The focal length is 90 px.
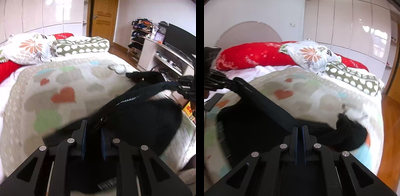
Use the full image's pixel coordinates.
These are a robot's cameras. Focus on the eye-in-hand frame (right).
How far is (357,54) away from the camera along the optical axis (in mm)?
1555

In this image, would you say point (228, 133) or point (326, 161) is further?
point (228, 133)

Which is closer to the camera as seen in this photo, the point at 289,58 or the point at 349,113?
the point at 349,113

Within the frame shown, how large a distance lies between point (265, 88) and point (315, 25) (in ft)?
7.676

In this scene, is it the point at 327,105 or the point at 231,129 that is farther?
the point at 327,105

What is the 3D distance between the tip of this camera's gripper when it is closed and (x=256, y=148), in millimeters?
158

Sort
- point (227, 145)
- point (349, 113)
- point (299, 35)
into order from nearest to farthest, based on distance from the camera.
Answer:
point (227, 145) → point (349, 113) → point (299, 35)

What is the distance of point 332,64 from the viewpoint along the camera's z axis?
59.5 cm

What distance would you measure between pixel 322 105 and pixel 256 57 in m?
0.716

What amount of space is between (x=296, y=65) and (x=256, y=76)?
38.2 centimetres

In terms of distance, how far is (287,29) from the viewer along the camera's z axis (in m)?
1.749

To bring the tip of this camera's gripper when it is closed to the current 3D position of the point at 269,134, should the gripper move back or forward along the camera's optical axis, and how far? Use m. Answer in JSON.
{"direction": "forward", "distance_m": 0.106}

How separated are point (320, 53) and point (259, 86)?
57.8cm

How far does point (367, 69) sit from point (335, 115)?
44.33 inches

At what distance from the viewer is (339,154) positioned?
6.6 cm

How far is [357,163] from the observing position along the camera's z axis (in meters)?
0.048

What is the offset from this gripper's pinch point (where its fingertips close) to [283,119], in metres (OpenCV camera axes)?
(-0.028, -0.010, 0.020)

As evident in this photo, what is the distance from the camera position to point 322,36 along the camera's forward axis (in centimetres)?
186.9

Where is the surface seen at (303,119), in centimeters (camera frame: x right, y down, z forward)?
(0.4, 7.1, 29.8)

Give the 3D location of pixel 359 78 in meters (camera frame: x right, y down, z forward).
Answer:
(0.371, -0.130, 0.501)

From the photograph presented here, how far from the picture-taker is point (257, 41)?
1359 millimetres

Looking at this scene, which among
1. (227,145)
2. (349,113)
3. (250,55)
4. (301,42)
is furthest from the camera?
(301,42)

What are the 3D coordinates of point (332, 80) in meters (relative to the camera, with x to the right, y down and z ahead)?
(0.205, -0.114, 0.587)

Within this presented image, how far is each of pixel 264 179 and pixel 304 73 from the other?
66.3 centimetres

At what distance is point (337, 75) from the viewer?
1.903 feet

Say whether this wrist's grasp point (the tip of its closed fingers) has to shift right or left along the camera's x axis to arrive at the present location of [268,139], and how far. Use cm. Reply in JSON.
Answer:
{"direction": "left", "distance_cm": 8.7}

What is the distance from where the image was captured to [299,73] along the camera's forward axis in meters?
0.636
